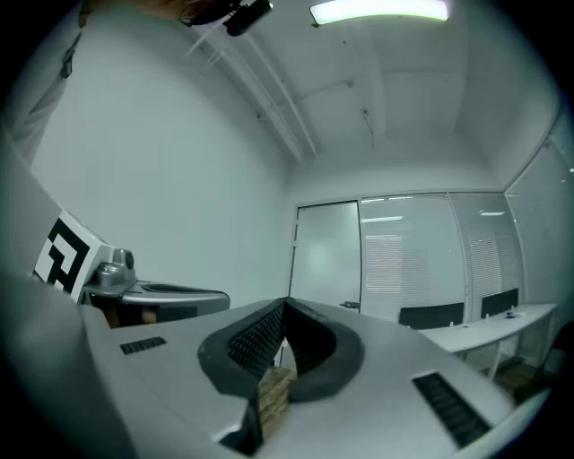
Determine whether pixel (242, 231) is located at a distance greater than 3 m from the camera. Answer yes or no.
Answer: no
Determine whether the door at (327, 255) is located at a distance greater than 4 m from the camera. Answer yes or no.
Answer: no
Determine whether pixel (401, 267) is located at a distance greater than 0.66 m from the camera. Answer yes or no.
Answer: yes
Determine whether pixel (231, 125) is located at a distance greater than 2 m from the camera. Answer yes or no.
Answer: no
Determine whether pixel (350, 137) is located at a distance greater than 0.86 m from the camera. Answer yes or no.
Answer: yes
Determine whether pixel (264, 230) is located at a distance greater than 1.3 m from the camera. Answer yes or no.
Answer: yes
